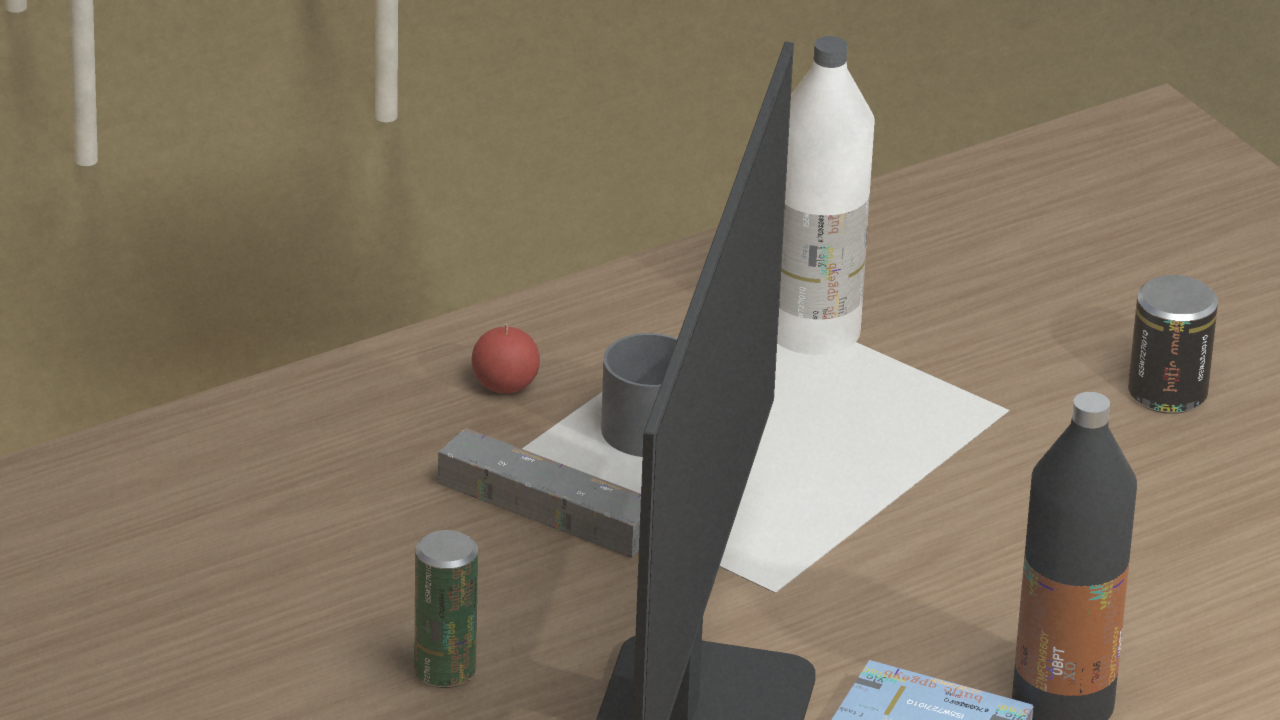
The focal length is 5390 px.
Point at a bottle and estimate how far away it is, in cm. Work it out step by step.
Position in the image: (1075, 570)
Endpoints: (1025, 552), (1129, 561)
Span in the image = sqrt((1129 - 1025)**2 + (561 - 552)**2) = 104 px
Real span ~ 8.6 cm
Depth = focal length * real span / span in the image = 5390 * 8.6 / 104 = 445.7 cm
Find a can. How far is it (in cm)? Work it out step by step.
Position in the image: (445, 608)
Endpoints: (444, 687), (447, 530)
Span in the image = sqrt((447 - 444)**2 + (687 - 530)**2) = 157 px
Real span ~ 14.0 cm
Depth = focal length * real span / span in the image = 5390 * 14.0 / 157 = 480.6 cm
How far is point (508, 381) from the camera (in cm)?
493.6
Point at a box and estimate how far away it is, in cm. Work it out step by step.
Position in the image: (542, 490)
Endpoints: (532, 519), (553, 461)
Span in the image = sqrt((553 - 532)**2 + (519 - 461)**2) = 62 px
Real span ~ 5.6 cm
Depth = focal length * real span / span in the image = 5390 * 5.6 / 62 = 486.8 cm
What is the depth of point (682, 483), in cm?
422.5
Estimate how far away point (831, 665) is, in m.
4.642
